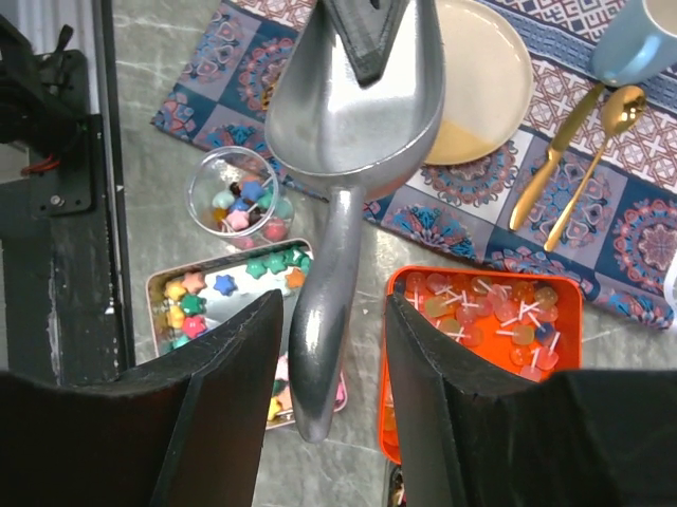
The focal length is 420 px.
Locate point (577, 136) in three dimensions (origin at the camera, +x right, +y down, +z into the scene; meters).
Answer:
(0.262, -0.131, 0.470)

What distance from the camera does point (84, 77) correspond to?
1.611ft

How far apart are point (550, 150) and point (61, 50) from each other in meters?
0.59

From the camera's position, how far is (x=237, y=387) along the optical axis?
0.09 metres

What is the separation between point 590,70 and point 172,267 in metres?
0.52

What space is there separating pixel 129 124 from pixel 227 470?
0.50m

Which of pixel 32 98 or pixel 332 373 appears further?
pixel 32 98

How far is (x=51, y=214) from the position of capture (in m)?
0.46

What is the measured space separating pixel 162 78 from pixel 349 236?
17.79 inches

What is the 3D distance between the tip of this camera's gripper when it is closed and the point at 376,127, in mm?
103

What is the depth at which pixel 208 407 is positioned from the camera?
0.246ft

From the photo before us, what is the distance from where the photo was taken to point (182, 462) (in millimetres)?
64

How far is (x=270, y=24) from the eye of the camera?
500 millimetres

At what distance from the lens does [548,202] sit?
0.46 m

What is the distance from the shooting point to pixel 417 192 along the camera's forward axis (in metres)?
0.47

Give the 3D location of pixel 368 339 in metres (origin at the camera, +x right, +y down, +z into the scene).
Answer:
(0.023, 0.094, 0.446)

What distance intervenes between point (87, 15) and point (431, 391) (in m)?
0.64

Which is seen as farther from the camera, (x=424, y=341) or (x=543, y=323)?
(x=543, y=323)

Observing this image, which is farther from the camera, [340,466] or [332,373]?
[340,466]

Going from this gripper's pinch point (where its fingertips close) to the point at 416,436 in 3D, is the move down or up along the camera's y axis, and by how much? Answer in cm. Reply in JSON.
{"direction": "down", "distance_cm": 1.8}

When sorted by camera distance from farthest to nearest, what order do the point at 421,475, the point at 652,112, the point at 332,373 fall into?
the point at 652,112
the point at 332,373
the point at 421,475

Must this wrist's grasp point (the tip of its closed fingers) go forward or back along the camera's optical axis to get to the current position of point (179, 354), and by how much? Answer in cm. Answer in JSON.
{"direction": "back", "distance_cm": 5.9}

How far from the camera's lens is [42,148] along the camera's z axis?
0.44m

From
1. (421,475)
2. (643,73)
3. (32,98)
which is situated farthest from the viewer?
(643,73)

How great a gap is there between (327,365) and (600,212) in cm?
43.7

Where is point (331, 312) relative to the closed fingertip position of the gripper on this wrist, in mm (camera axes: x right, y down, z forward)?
(0, 2, -7)

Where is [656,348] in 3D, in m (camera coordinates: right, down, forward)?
(0.329, 0.103, 0.437)
